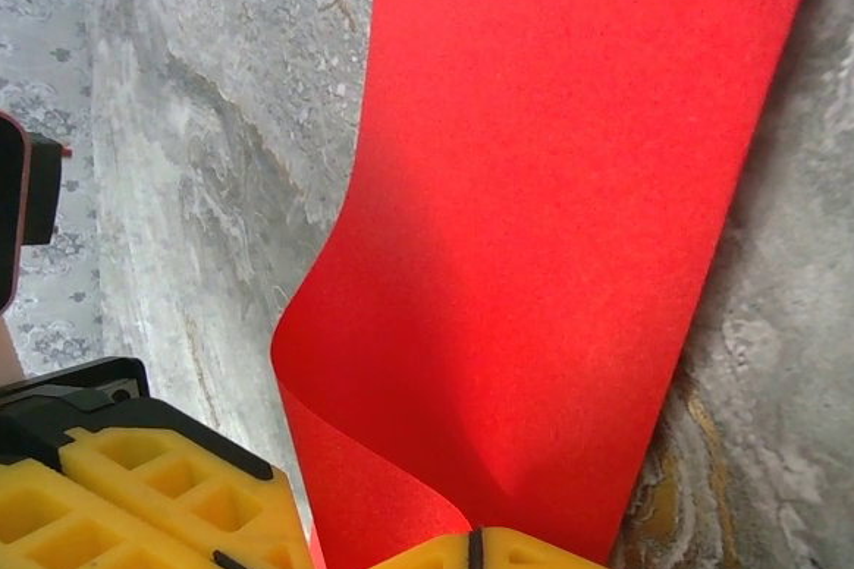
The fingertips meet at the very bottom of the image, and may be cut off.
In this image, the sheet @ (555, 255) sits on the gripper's right.
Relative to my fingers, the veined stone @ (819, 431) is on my right.
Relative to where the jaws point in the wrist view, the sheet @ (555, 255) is 4.8 cm up.
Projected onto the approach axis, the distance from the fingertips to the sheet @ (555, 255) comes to 1.2 cm.
